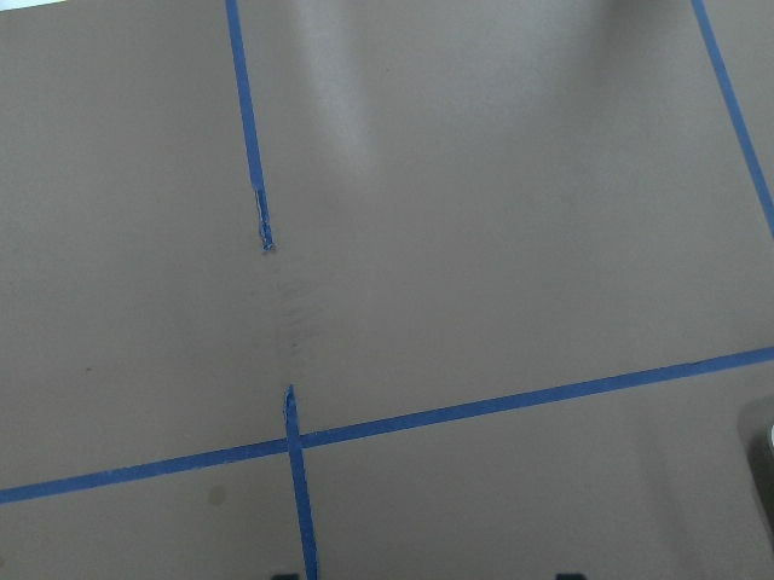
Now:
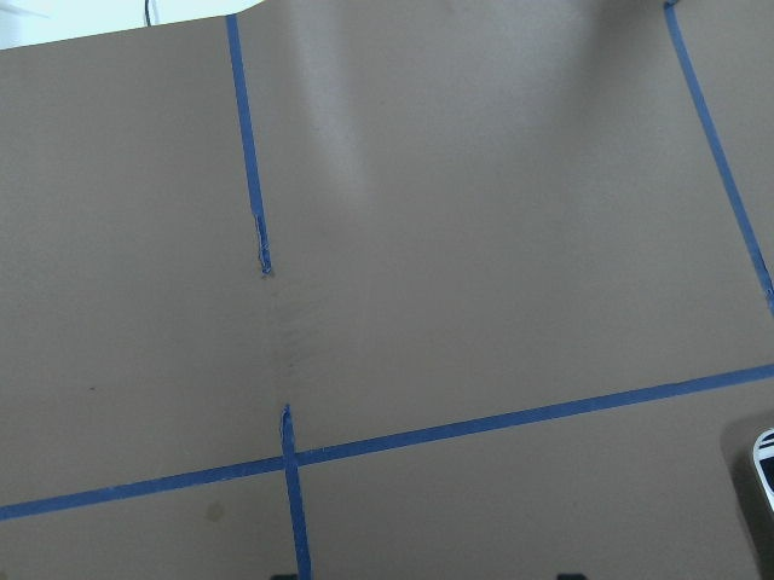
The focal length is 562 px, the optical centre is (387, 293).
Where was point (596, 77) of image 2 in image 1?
[612, 43]
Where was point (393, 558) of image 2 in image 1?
[401, 542]
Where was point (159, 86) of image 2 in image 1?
[152, 52]
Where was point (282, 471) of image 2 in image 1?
[286, 454]
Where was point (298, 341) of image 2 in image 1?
[301, 320]
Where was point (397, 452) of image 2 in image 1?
[404, 434]
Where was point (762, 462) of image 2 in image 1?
out of view
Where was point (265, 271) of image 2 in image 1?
[266, 247]
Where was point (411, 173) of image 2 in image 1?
[418, 144]
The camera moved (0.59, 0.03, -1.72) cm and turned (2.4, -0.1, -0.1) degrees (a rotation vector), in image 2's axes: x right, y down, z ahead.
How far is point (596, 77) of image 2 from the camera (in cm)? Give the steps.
In image 1: (612, 43)
Lens distortion: small
With the camera's turn undone = (612, 43) rotated by (-2.4, 0.1, 0.1) degrees = (610, 71)
Shift in x = 610 - 596 = 14 px
Pixels from centre = 610 - 387 = 223 px
Depth = (focal length * move right - pixels from centre * move ahead) / shift = (562 * 0.59 - 223 * (-1.72)) / 14 = (331.58 - (-383.56)) / 14 = 715.14 / 14 = 51.1 cm
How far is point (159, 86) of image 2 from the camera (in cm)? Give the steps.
In image 1: (152, 52)
Lens distortion: small
With the camera's turn undone = (152, 52) rotated by (-2.4, 0.1, 0.1) degrees = (157, 79)
Shift in y = 79 - 86 = -7 px, too small to triangulate
Depth by eye ≈ 50.3 cm
